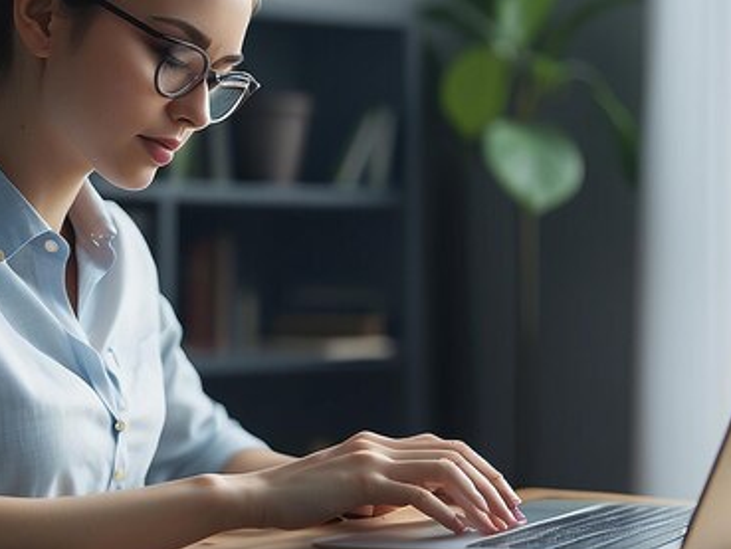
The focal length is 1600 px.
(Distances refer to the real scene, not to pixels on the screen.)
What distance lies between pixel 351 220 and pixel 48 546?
246 cm

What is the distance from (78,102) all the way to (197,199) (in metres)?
1.69

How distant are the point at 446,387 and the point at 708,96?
3.21ft

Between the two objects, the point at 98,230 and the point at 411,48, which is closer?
the point at 98,230

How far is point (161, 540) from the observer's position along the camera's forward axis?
112cm

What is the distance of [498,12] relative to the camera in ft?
11.3

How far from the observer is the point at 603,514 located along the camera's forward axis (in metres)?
1.35

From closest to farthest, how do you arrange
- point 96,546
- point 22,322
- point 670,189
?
point 96,546 < point 22,322 < point 670,189

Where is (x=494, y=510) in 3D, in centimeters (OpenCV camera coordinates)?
(10, 18, 121)

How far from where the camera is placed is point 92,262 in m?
1.54

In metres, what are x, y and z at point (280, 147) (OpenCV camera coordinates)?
(-0.17, -0.26, 3.26)

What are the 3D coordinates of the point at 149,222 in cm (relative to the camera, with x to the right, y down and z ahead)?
(-41, -10, 307)

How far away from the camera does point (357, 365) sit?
11.1 feet

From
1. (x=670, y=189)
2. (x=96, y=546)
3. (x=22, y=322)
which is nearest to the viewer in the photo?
(x=96, y=546)

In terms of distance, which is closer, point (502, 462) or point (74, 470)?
point (74, 470)

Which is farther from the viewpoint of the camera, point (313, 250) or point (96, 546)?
point (313, 250)

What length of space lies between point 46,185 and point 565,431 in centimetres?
238

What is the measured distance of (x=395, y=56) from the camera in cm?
345

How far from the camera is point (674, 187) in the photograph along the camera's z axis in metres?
3.29

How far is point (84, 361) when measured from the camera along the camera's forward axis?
4.54 feet

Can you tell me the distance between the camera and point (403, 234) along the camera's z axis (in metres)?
3.42

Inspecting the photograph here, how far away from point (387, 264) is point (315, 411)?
1.29 ft

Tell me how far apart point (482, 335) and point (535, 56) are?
70cm
